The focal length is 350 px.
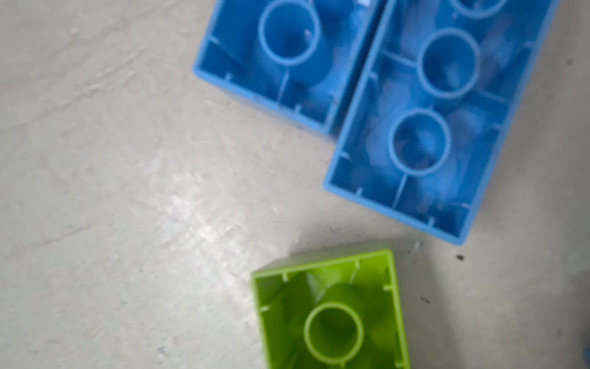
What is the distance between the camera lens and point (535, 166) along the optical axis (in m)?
0.084

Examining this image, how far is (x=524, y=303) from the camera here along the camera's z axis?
3.26 inches

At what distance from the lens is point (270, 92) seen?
9.7cm

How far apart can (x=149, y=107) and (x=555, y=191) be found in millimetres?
114

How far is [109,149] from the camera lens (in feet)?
0.377

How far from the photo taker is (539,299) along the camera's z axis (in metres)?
0.082

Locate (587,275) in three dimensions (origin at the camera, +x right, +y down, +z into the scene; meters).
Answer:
(0.078, 0.022, 0.079)

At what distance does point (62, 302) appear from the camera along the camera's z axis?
0.117 meters

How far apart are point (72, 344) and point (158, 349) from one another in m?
0.027

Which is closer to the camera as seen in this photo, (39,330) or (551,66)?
(551,66)

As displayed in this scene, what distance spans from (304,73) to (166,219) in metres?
0.057

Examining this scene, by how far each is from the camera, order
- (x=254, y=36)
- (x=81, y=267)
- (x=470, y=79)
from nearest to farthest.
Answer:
(x=470, y=79)
(x=254, y=36)
(x=81, y=267)

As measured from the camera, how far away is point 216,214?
4.18 inches

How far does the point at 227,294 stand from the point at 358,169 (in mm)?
51

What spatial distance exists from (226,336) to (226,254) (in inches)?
0.89

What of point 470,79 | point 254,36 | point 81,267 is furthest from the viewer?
point 81,267

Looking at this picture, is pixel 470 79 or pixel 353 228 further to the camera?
pixel 353 228

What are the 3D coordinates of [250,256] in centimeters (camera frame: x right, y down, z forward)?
(-1.2, 2.0, 10.3)

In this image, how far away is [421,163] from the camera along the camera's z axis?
3.41 inches

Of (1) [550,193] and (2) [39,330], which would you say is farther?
(2) [39,330]

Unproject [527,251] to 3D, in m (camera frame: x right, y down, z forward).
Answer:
(0.062, 0.017, 0.083)

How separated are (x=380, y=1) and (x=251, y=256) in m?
0.069

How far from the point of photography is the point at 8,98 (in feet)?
0.405
